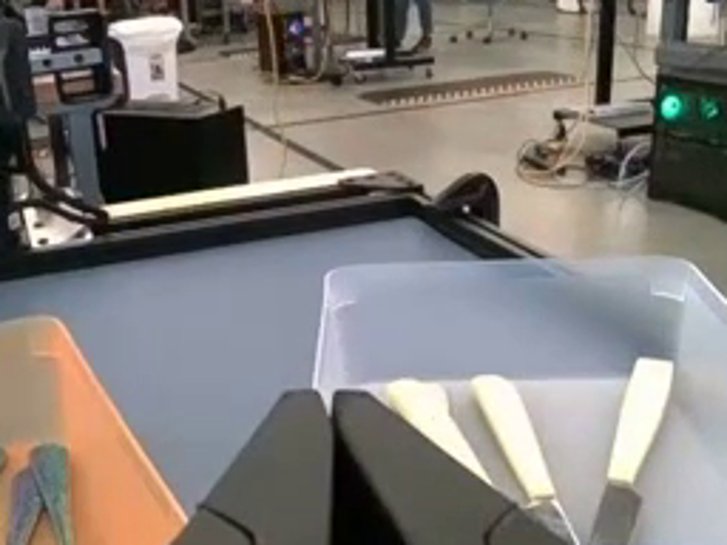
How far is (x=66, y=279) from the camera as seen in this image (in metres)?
0.70

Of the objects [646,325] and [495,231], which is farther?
[495,231]

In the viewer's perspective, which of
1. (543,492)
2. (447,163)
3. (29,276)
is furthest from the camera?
(447,163)

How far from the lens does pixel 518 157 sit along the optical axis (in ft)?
13.95

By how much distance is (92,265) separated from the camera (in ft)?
2.38

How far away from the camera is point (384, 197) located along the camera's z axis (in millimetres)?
816

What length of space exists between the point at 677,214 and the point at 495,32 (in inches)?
88.59

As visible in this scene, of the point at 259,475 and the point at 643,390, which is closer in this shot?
the point at 259,475

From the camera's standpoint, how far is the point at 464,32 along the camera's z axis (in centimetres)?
553.0

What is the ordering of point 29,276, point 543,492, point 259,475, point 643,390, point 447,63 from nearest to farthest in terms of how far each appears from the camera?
1. point 259,475
2. point 543,492
3. point 643,390
4. point 29,276
5. point 447,63

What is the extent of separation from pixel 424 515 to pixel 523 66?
17.930 feet

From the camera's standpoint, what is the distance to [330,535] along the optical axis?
0.259ft

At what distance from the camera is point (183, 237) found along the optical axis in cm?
75.3

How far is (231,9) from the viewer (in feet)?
16.02

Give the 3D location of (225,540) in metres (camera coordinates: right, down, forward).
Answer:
(-0.010, 0.020, 0.068)

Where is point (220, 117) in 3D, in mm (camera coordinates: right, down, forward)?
(-432, -459, 2724)

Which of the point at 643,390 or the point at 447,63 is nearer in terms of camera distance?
the point at 643,390

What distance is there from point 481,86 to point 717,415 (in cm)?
510.2

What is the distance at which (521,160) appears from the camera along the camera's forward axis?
4.24m

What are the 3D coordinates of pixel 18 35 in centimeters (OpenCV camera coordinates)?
(-20.4, -14.1, 52.5)

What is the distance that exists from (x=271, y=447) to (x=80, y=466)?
1.255 ft

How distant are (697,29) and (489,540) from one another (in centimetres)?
429.8

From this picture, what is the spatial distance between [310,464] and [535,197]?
388.0 cm
